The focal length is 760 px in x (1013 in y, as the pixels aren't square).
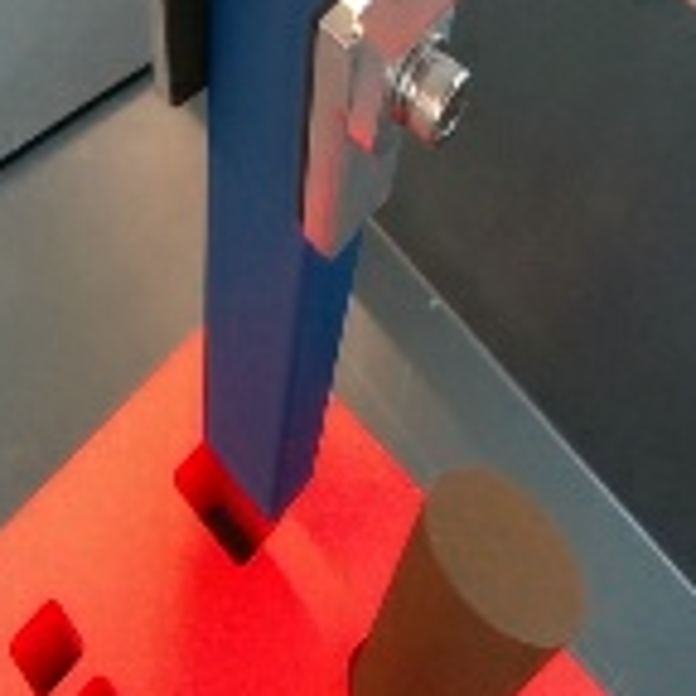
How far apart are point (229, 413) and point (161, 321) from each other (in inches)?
5.49

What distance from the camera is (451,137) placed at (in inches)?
13.80

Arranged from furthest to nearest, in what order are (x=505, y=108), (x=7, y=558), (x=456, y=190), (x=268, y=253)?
(x=456, y=190) → (x=505, y=108) → (x=7, y=558) → (x=268, y=253)

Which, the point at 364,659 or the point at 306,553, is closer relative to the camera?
the point at 364,659

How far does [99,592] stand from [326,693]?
77 mm

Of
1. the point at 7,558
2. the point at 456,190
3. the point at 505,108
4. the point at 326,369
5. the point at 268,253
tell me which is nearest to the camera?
the point at 268,253

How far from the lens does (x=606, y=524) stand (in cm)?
34.1

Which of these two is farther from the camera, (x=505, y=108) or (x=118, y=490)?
(x=505, y=108)

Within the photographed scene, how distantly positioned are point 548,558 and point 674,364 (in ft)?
0.583

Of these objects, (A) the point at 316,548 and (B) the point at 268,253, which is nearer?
(B) the point at 268,253

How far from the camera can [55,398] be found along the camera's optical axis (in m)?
0.323

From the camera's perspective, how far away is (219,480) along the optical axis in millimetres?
293

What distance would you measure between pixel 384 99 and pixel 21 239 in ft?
0.961

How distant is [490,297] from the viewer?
1.183 feet

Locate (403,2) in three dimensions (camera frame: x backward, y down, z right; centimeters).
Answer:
(-11.0, -3.8, 0.8)

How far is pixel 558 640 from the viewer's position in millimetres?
156

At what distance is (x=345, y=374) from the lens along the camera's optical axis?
352 mm

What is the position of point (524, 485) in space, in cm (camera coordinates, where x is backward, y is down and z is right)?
(-34.3, 4.4, 7.4)

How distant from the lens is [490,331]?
365mm

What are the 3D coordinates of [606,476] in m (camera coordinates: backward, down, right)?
(-0.347, 0.041, 0.109)

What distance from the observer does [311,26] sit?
12.5 centimetres

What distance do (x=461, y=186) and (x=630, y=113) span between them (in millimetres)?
79

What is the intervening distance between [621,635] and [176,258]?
8.95 inches
